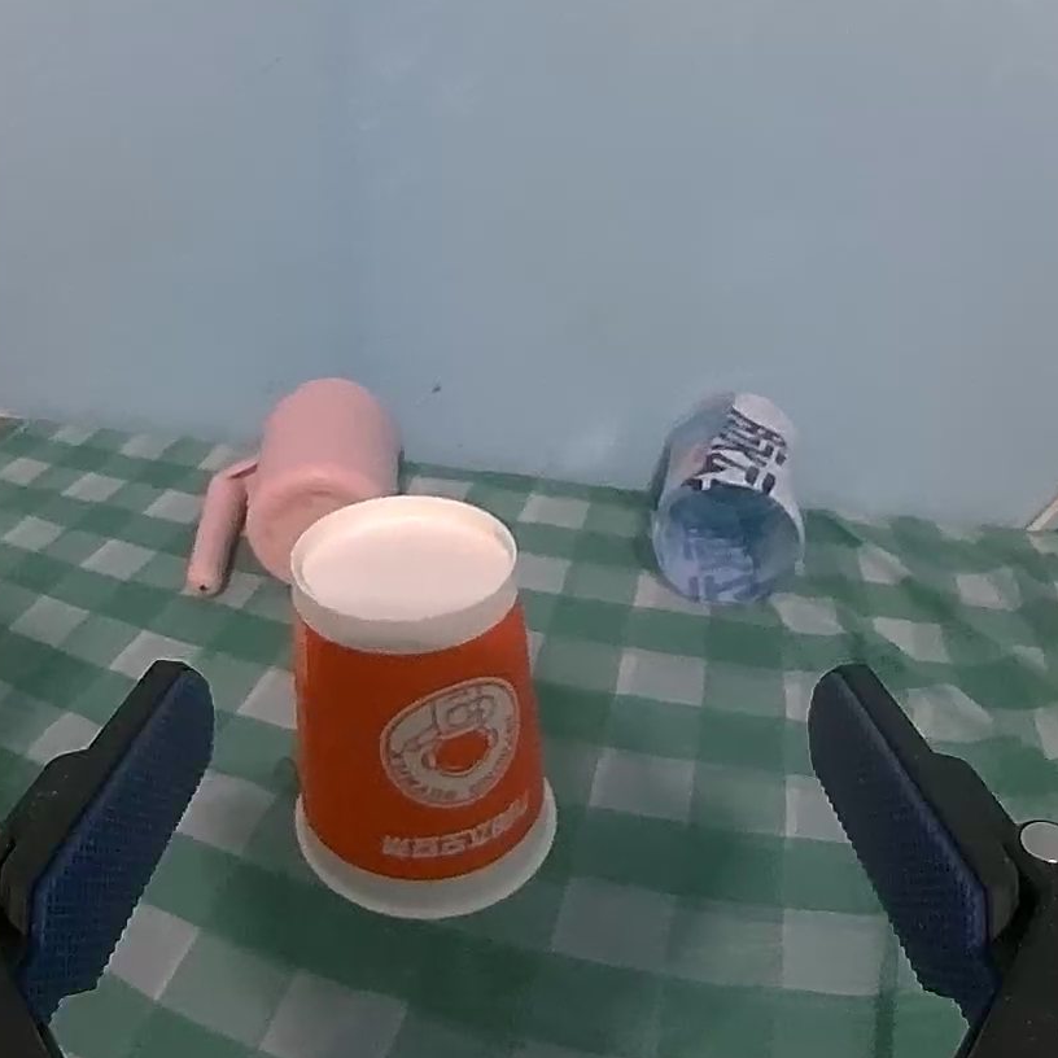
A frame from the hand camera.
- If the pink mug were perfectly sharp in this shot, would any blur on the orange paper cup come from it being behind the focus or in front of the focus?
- in front of the focus
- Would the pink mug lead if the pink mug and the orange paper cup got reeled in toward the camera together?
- no
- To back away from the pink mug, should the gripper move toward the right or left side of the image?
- right
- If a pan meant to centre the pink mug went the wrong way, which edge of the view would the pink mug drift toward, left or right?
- left
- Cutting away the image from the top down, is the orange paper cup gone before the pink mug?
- no
